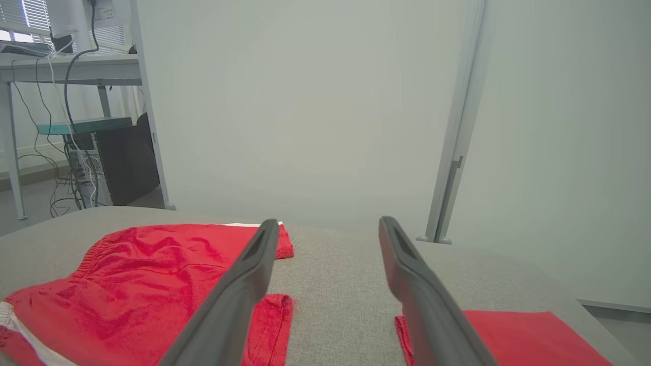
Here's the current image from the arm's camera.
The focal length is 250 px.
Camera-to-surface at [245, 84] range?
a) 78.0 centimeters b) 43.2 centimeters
a)
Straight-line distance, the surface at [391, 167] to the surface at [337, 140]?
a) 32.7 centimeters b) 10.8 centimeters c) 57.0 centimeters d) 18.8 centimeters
d)
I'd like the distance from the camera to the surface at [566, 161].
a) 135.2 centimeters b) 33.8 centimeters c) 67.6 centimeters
c)
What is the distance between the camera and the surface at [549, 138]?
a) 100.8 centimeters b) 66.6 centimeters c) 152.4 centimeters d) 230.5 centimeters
b)
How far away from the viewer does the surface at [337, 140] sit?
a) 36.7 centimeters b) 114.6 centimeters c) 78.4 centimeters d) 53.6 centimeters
c)
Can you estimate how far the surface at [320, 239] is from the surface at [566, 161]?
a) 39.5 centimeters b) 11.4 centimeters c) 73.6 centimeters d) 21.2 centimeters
c)
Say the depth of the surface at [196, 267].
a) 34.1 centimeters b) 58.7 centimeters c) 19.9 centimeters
a)
